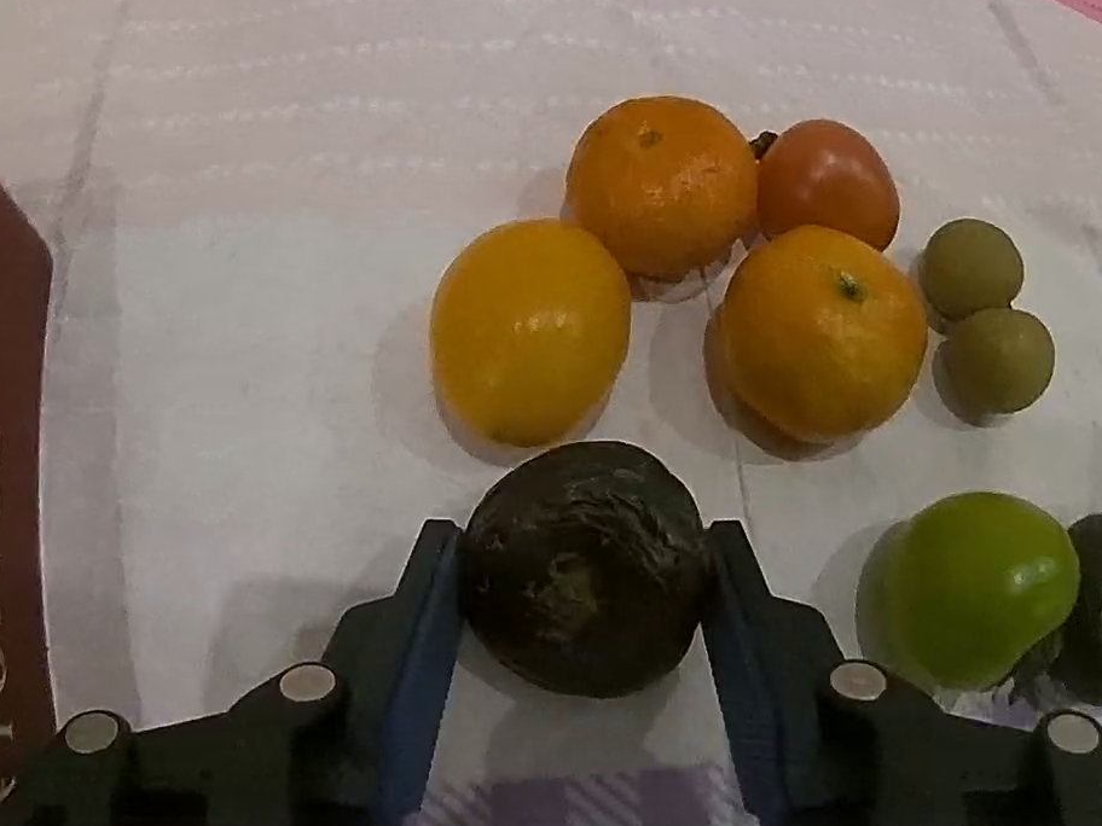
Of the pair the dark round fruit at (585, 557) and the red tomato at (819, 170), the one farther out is the red tomato.
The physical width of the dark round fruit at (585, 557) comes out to 35 millimeters.
